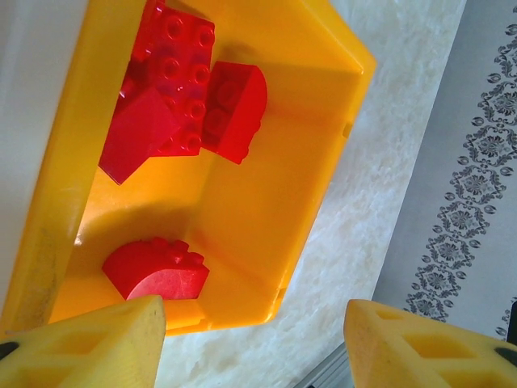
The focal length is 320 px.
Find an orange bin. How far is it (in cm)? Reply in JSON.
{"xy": [246, 214], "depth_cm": 17.7}
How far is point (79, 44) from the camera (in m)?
0.065
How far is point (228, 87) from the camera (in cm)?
16.1
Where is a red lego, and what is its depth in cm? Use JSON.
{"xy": [155, 267], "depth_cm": 16.3}
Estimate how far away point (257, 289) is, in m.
0.167
